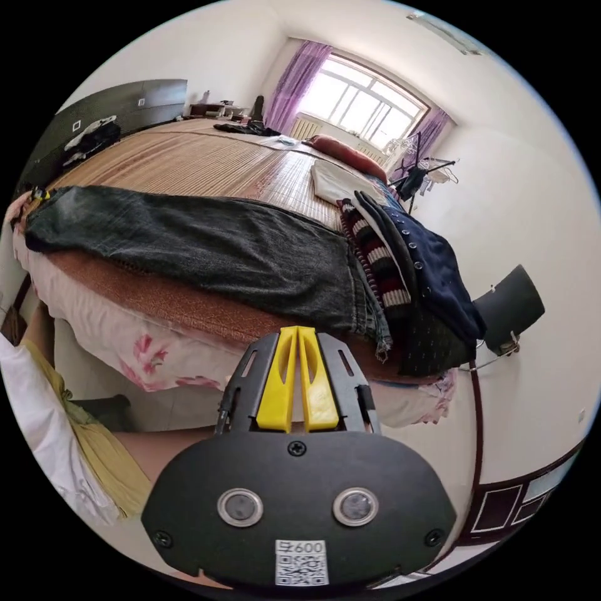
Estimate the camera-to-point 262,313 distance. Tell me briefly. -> About 8.6 inches.
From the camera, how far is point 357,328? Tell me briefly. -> Around 10.6 inches.
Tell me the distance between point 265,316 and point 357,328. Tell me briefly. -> The distance is about 5.7 inches.
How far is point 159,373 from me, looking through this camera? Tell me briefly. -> It's 8.0 inches away.
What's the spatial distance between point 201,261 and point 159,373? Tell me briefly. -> About 7.1 inches.
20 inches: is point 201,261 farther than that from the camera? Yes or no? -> no
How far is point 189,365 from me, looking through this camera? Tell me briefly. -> About 8.1 inches from the camera.
